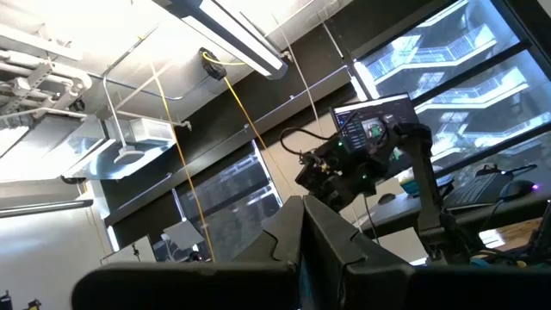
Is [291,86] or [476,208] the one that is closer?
[476,208]

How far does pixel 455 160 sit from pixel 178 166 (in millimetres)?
3279

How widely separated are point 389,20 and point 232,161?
2381 mm

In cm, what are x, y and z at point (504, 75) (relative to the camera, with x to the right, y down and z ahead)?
(217.3, -78.9, 263.9)

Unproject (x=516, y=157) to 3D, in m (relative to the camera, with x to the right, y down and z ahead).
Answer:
(2.256, -0.006, 2.601)

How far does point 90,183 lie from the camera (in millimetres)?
4129

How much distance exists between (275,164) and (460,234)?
2753 mm

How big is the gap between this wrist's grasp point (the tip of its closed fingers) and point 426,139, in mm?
751

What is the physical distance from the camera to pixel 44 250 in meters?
3.412

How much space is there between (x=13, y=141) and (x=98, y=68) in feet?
3.585

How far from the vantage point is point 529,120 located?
257.6 cm

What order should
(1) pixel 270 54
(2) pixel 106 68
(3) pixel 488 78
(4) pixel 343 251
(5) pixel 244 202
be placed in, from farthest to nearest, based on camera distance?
(5) pixel 244 202 → (3) pixel 488 78 → (2) pixel 106 68 → (1) pixel 270 54 → (4) pixel 343 251

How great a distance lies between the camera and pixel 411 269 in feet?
0.118

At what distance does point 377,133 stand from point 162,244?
354.9 centimetres

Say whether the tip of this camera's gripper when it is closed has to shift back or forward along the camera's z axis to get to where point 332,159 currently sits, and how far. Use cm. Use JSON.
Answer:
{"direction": "forward", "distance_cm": 46.8}

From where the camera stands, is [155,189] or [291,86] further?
[155,189]

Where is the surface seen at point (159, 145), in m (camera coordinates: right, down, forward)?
(-1.451, -0.146, 3.414)

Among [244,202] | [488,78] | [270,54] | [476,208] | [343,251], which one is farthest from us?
[244,202]

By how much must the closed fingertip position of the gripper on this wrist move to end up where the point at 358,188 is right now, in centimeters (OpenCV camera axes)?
(15.7, 4.4, 46.8)

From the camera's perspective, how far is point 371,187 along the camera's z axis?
0.598 meters

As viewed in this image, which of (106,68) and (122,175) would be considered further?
(122,175)

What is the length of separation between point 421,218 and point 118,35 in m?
2.524

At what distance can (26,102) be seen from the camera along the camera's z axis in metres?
2.226

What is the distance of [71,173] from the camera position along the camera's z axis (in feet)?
10.969

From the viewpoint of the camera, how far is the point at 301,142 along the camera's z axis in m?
3.250

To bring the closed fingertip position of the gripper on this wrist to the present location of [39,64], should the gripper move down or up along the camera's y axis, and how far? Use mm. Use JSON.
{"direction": "up", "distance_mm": 709}

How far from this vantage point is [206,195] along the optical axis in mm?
3691
